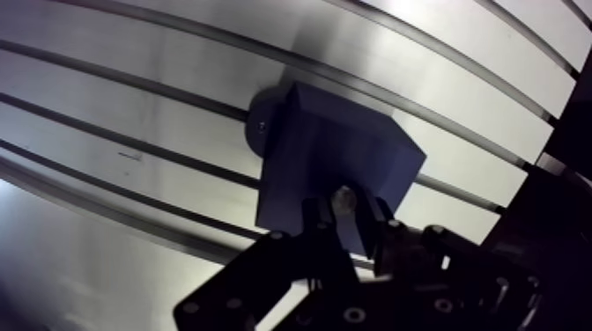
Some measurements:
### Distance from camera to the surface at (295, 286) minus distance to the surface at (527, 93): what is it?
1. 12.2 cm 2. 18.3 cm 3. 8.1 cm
3.

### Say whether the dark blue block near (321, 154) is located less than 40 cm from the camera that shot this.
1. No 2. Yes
2.

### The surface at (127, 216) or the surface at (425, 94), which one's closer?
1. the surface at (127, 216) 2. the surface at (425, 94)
2.

